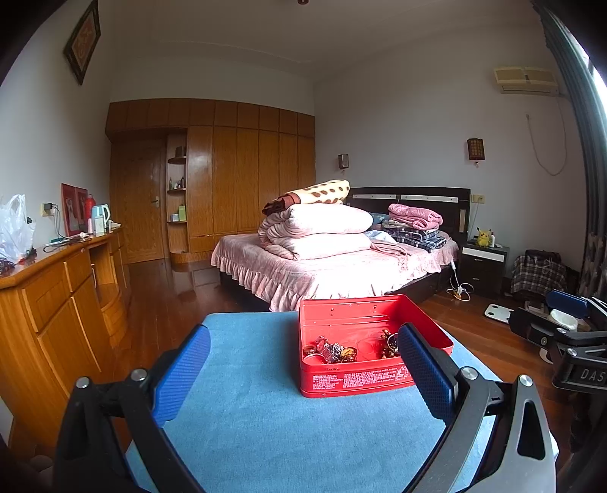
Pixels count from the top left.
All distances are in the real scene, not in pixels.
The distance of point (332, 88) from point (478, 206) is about three hundred fourteen centimetres.
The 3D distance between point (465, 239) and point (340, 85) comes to three hundred nineteen centimetres.
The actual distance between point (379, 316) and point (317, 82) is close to four hundred sixty-nine centimetres.
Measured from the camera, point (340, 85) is three hundred eighteen centimetres away.
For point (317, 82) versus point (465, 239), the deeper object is point (317, 82).
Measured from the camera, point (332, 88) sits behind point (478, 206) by one hundred thirty-nine centimetres.
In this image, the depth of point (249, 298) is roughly one hundred seventy-three centimetres.
